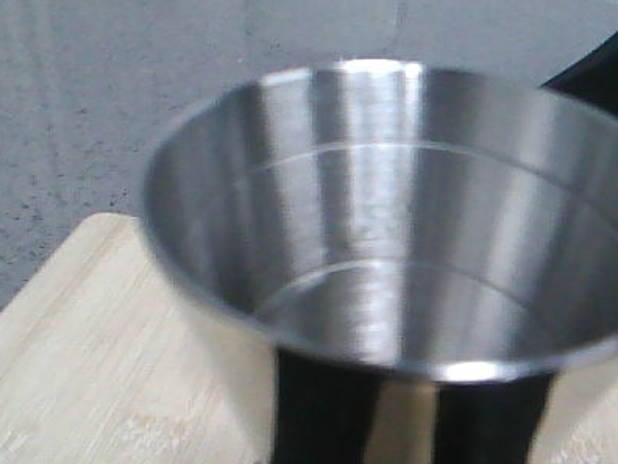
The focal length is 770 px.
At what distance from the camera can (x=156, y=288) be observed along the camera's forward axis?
280mm

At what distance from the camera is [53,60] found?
0.481 meters

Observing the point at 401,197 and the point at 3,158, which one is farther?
the point at 3,158

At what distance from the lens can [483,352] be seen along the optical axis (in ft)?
0.383

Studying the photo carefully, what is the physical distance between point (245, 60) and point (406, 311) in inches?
15.84

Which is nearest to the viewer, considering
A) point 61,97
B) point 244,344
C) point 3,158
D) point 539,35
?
point 244,344

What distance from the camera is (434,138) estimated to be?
0.111 metres

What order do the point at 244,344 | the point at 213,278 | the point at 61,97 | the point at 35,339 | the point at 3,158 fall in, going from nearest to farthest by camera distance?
1. the point at 244,344
2. the point at 213,278
3. the point at 35,339
4. the point at 3,158
5. the point at 61,97

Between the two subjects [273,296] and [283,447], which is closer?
[283,447]

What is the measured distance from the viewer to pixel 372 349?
0.123 meters

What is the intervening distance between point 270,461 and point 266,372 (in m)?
0.017

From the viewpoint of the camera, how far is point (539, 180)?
0.105 meters

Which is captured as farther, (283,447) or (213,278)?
(213,278)

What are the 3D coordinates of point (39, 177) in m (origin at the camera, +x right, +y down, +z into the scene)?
(-0.121, -0.024, 0.366)

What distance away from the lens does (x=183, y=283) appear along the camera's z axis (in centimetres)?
6.8

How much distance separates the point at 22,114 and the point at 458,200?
353 millimetres

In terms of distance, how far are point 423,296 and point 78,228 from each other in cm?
21.4

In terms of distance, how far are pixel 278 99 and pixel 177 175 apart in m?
0.021

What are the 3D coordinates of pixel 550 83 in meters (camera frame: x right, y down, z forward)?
(0.089, -0.055, 0.279)

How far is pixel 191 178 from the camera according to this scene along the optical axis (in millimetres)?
94

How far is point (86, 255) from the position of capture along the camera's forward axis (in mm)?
291

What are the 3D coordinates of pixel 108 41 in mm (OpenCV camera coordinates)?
(-126, -121, 511)
